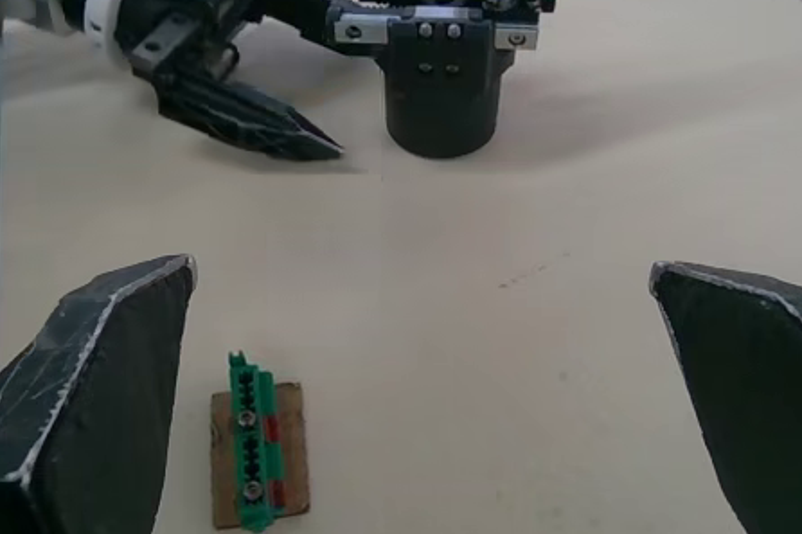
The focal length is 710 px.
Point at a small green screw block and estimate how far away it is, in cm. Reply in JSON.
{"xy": [250, 383], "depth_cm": 20.3}
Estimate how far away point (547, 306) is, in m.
0.234
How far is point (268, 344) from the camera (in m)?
0.230
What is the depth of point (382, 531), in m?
0.190
